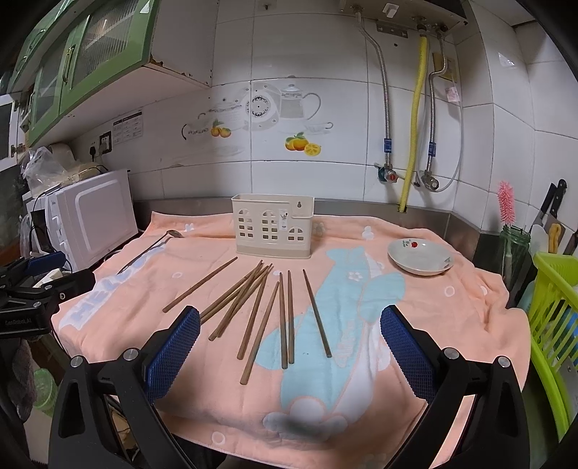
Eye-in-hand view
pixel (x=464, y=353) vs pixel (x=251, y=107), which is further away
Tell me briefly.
Pixel (x=251, y=107) is further.
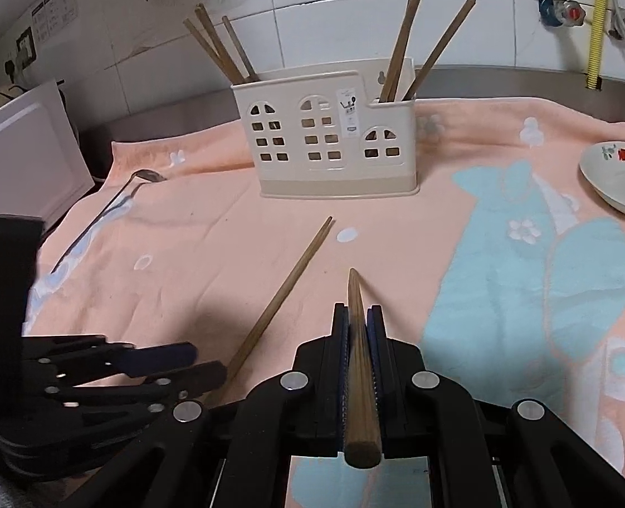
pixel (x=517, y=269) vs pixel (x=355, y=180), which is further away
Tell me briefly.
Pixel (x=355, y=180) is further.
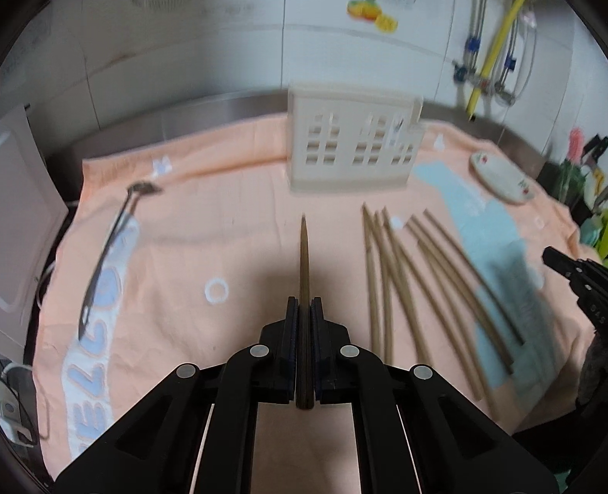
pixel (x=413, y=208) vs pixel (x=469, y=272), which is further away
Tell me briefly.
Pixel (x=413, y=208) is further.
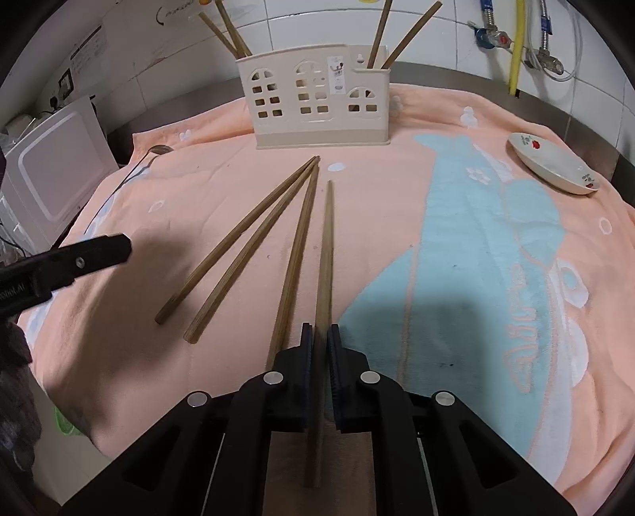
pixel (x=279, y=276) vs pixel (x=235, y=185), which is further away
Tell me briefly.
Pixel (x=235, y=185) is further.
